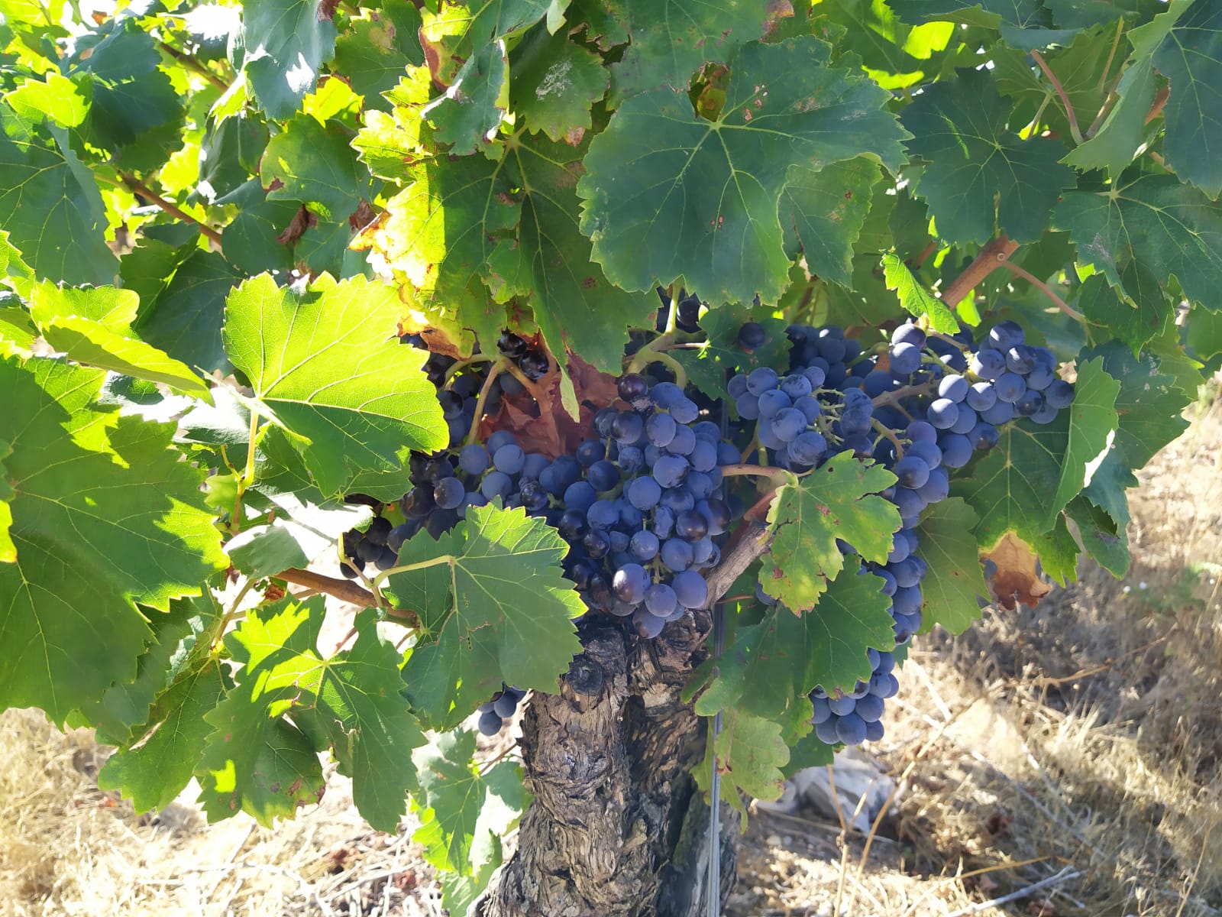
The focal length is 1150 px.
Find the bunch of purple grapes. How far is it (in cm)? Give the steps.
Location: (892, 432)
Edges: (830, 743), (918, 329)
Size in the image = √((918 − 830)² + (743 − 329)²) = 423 px
True size ≈ 19.7 cm
Distance from the camera = focal length × true size ÷ size in the image = 1150 × 19.7 ÷ 423 = 53.6 cm
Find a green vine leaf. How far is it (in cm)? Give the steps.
Location: (726, 165)
Edges: (594, 258), (863, 79)
Size in the image = √((863 − 594)² + (258 − 79)²) = 323 px
True size ≈ 12.3 cm
Distance from the camera = focal length × true size ÷ size in the image = 1150 × 12.3 ÷ 323 = 43.8 cm
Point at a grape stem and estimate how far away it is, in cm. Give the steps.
Location: (345, 592)
Edges: (281, 570), (419, 620)
Size in the image = √((419 − 281)² + (620 − 570)²) = 147 px
True size ≈ 6.2 cm
Distance from the camera = focal length × true size ÷ size in the image = 1150 × 6.2 ÷ 147 = 48.5 cm
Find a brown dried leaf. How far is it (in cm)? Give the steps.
Location: (1016, 574)
Edges: (1006, 533), (1026, 604)
Size in the image = √((1026 − 1006)² + (604 − 533)²) = 74 px
True size ≈ 3.6 cm
Distance from the camera = focal length × true size ÷ size in the image = 1150 × 3.6 ÷ 74 = 55.9 cm
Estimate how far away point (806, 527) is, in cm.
48.4
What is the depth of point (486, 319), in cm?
46.7
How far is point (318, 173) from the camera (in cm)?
49.8
